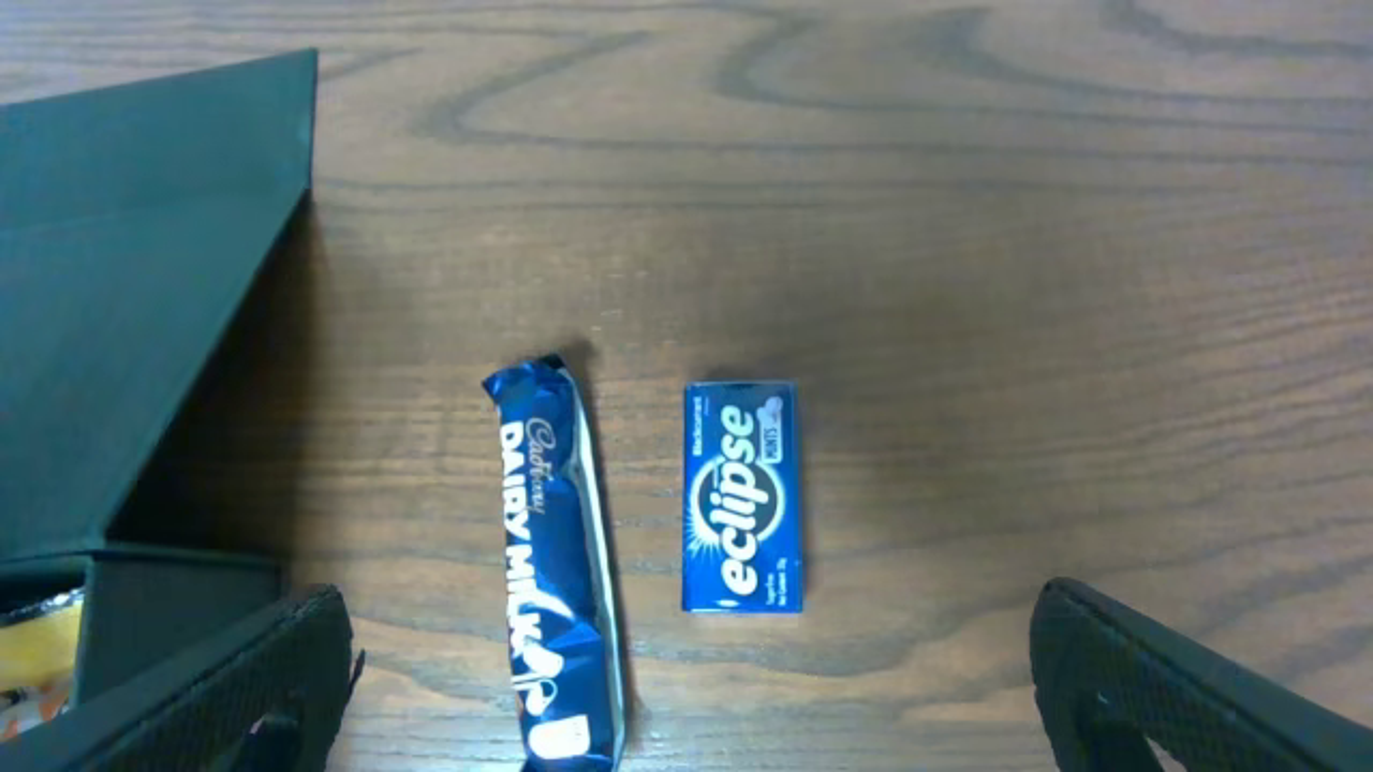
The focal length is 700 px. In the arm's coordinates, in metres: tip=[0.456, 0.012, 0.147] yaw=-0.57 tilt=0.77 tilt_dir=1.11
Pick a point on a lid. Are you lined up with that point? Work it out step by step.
Lid: pixel (155, 168)
Where the gripper would land, going straight down: (729, 628)
Error right in the picture ≈ -0.265 m
Error up in the picture ≈ 0.201 m
Picture right, in the arm's axes = (cos(yaw), sin(yaw)) = (cos(-0.57), sin(-0.57)) = (0.842, -0.540)
Picture up, in the arm's axes = (-sin(yaw), cos(yaw)) = (0.540, 0.842)
Move = error right * picture right + error up * picture up = -0.265 * (0.842, -0.540) + 0.201 * (0.540, 0.842) = (-0.115, 0.312) m
Goal = tip + move = (0.456, 0.012) + (-0.115, 0.312) = (0.341, 0.324) m
Distance to move = sqrt((-0.115)^2 + 0.312^2) = 0.333 m
Lined up (within 0.02 m)? 0.333 >= 0.02, so no
